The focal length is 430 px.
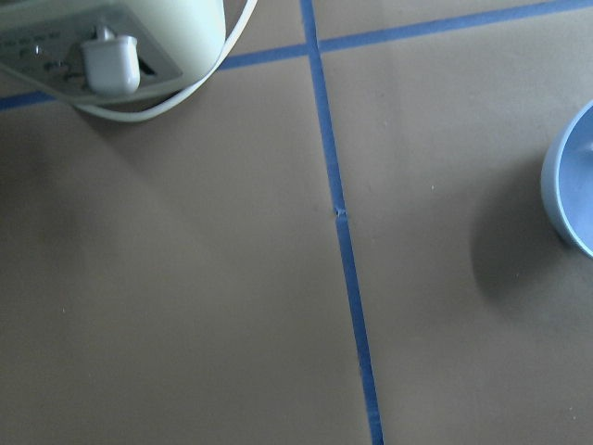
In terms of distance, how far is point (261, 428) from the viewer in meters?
0.356

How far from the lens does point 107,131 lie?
1.174 feet

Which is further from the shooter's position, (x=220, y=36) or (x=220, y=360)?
(x=220, y=360)

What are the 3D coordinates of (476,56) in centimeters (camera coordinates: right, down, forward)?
(14.8, -13.9, 35.5)

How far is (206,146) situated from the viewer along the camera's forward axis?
0.357m

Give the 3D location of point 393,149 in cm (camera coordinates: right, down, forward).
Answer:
(8.0, -6.2, 35.6)

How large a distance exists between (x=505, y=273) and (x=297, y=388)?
196mm

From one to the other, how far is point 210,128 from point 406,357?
249 mm

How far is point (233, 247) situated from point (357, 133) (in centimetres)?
13.9

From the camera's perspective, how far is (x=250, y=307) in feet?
1.171

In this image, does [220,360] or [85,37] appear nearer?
[85,37]

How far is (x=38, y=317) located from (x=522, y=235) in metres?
0.407

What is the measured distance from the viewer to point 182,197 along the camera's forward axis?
358 mm

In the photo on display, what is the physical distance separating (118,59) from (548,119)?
32.8cm

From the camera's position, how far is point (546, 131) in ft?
1.163

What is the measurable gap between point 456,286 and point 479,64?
184mm

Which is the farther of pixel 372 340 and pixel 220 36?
pixel 372 340

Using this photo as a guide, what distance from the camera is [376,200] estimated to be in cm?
35.6

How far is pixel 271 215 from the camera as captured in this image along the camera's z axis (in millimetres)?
357

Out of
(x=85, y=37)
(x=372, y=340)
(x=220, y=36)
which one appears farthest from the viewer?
(x=372, y=340)

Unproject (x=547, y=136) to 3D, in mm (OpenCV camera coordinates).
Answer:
(206, -73, 354)

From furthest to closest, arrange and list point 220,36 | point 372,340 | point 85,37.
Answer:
point 372,340 → point 220,36 → point 85,37

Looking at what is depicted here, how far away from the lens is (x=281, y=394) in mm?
356
